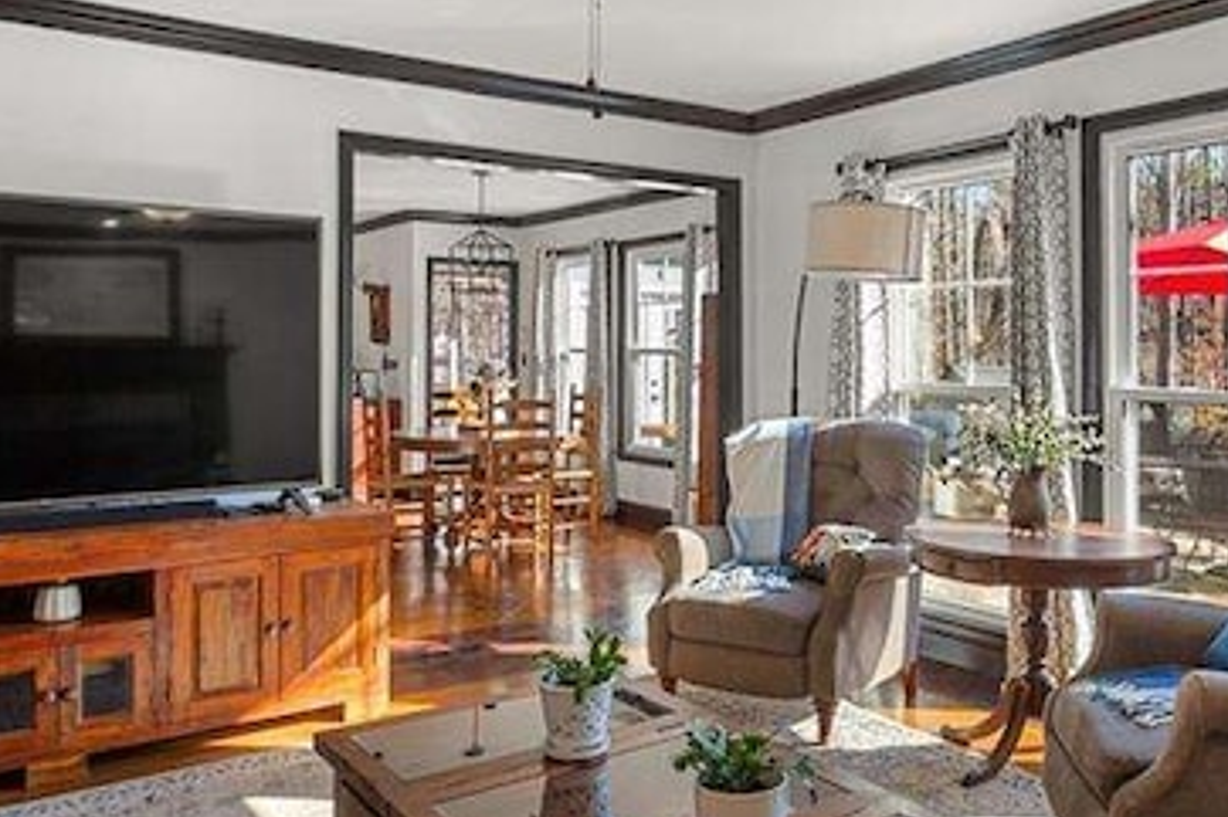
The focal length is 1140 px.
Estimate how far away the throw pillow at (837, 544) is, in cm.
396.9
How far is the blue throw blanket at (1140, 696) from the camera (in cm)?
272.4
